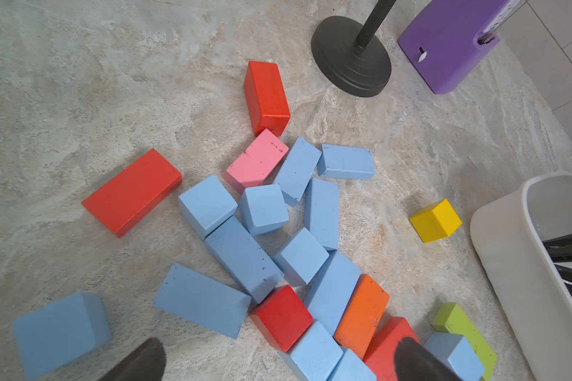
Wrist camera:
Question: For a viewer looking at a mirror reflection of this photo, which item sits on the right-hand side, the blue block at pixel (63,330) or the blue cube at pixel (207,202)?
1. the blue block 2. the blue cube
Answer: 1

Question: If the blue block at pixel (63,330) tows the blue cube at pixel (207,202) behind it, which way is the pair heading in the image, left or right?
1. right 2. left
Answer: 2

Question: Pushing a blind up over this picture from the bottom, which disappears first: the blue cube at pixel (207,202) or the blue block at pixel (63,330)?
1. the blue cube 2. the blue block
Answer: 2

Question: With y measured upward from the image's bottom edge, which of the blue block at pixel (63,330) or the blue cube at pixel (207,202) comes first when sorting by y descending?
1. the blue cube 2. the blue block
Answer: 1

